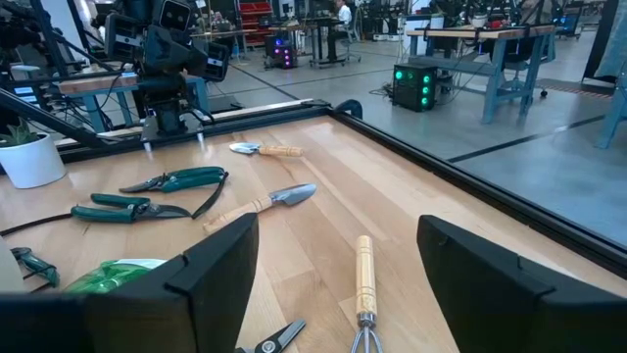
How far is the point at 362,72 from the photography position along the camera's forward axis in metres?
4.98

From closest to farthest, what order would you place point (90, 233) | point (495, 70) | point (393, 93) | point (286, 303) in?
point (286, 303), point (90, 233), point (495, 70), point (393, 93)

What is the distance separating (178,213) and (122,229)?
0.07m

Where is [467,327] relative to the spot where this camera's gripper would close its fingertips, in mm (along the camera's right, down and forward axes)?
(29, 20, -30)

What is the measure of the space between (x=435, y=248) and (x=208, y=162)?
537 millimetres

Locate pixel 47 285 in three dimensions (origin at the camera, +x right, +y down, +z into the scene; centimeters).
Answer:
(-26.6, 11.2, 31.7)

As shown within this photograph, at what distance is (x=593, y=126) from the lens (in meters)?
2.77

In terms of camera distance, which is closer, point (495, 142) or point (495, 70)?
point (495, 142)

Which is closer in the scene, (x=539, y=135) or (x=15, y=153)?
(x=15, y=153)

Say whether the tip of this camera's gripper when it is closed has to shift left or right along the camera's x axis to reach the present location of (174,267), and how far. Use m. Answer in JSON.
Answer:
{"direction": "left", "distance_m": 0.040}

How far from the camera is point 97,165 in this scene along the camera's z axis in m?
0.60

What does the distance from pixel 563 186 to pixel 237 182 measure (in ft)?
7.22

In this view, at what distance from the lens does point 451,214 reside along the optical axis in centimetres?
39.0

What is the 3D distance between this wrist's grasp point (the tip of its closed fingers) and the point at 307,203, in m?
0.33

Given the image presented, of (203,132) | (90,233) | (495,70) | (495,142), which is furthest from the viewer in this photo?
(495,70)

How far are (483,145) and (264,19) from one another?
420.9cm

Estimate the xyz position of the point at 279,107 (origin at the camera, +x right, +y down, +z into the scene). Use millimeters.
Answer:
(-82, -169, 806)

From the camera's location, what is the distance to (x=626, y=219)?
1.63m

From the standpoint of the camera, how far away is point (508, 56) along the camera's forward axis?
2.92 metres

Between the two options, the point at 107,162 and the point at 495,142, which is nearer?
the point at 107,162

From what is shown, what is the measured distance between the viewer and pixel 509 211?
379 mm

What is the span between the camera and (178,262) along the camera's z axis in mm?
70

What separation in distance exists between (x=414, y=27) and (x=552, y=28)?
1306 mm

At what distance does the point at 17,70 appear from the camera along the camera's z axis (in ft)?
5.41

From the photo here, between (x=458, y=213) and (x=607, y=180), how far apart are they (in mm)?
2290

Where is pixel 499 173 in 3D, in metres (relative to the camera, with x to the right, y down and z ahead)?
(1.264, -0.007, 2.137)

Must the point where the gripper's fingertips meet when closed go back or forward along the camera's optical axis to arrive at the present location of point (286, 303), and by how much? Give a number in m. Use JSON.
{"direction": "forward", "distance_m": 0.175}
